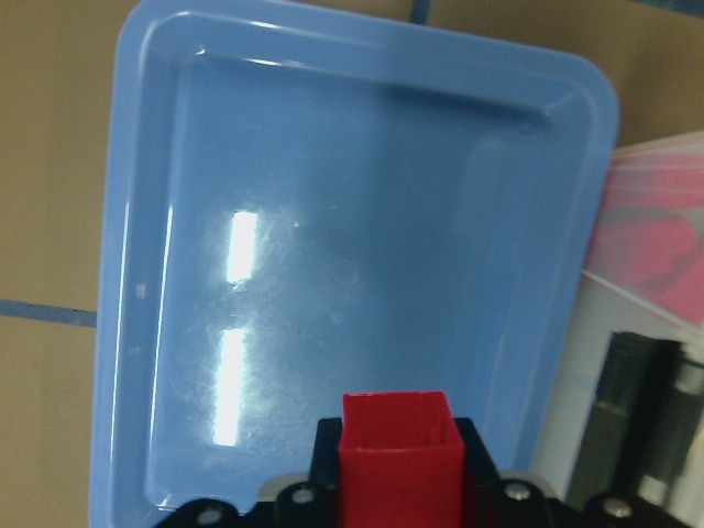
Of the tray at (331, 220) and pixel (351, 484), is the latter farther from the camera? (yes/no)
No

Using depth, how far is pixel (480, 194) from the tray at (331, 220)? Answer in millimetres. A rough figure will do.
88 millimeters

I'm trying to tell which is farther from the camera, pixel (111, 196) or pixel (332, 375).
Pixel (332, 375)

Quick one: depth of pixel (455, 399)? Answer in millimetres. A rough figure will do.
323 millimeters

